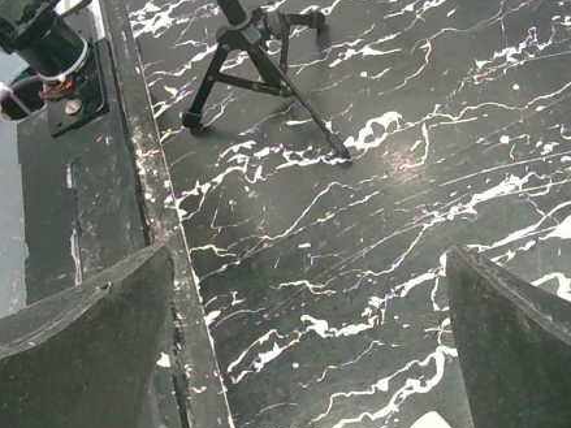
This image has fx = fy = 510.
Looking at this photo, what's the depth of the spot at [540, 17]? 15.7 inches
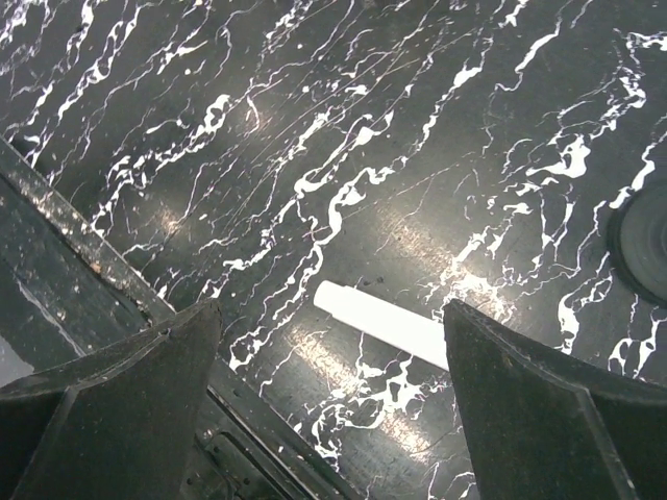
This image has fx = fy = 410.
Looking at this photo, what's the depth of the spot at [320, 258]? 15.3 inches
